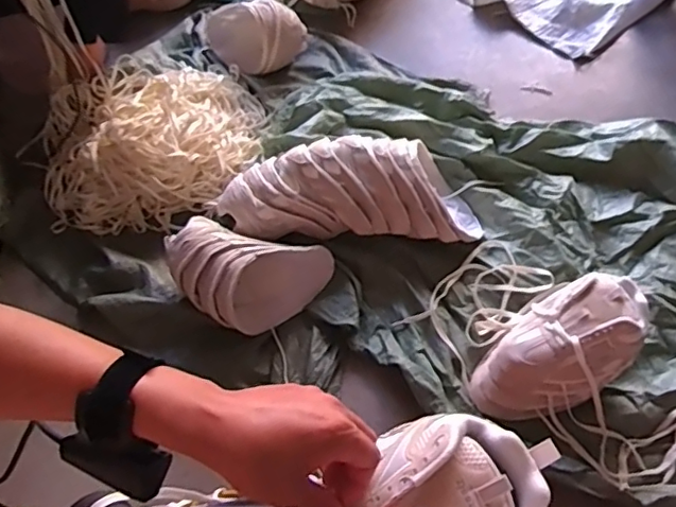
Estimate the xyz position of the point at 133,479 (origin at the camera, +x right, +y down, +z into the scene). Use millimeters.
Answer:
(-139, 154, 404)

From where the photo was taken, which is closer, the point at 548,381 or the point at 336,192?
the point at 548,381

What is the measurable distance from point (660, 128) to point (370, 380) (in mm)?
740

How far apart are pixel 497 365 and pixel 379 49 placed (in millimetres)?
832

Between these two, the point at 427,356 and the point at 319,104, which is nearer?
the point at 427,356

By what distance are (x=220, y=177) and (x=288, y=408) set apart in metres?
0.86

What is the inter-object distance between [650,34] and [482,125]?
1.652 ft

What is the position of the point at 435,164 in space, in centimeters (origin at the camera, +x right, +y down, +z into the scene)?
(19.2, -17.4, 116.7)

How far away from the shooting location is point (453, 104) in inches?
48.45

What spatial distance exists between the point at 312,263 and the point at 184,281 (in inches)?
8.76

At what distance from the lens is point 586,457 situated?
0.91 m

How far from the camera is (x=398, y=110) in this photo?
47.04 inches

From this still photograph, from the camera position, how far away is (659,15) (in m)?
1.38

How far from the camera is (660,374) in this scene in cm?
97.0

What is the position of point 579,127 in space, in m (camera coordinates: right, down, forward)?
(0.492, -0.256, 1.210)

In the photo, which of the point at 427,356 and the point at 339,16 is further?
the point at 339,16

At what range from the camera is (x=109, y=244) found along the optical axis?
1.16m

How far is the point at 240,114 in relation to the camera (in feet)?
4.24

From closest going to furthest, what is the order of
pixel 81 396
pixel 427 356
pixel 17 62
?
pixel 81 396 → pixel 427 356 → pixel 17 62

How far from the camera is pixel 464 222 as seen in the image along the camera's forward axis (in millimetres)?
1129

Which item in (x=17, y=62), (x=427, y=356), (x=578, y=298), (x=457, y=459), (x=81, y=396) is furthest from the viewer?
(x=17, y=62)

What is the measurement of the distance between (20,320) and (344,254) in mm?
768

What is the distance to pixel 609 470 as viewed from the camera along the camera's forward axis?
2.919 ft
